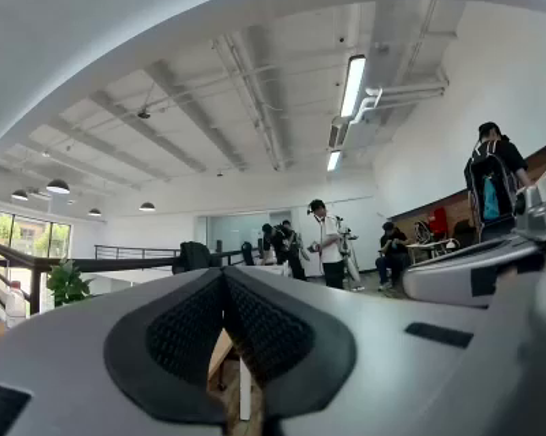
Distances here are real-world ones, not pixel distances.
Query: how far between point (257,139) and point (184,158)
Result: 2.18 m
Query: Out of point (257,139) and point (344,53), which is closer in?
Result: Point (344,53)
Query: What distance is there between point (325,100) and point (344,53)?
Result: 1.02 m
Query: Say whether point (380,170) sits closer to the lens than point (171,0) does.
Result: No
Query: What depth would a depth sensor at the camera report for point (184,158)?
Result: 5.22 m
Query: For this image, determine the depth of point (56,63).
Result: 1.01 m
